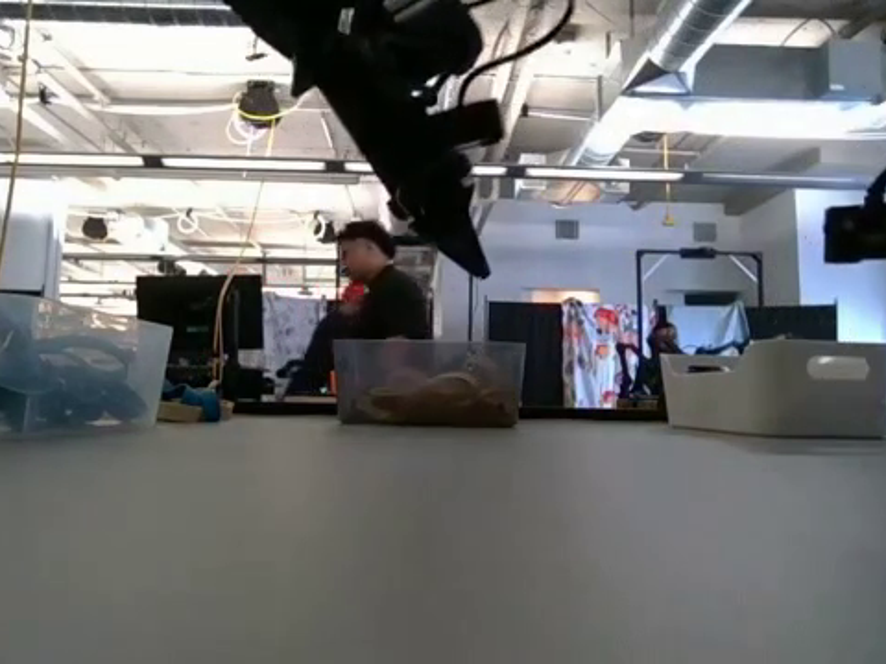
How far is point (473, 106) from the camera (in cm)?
46.6
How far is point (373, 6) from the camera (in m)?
0.455
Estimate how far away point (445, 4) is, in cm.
47.4
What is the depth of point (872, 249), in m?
0.324
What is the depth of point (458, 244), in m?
0.476
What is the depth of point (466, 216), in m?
0.467
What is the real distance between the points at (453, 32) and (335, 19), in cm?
9.2
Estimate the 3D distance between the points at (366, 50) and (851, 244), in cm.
34.7
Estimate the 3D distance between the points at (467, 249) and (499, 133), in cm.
9.3
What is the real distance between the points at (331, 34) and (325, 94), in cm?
5.0
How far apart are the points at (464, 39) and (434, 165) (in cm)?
14.9
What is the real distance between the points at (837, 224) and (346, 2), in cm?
35.7
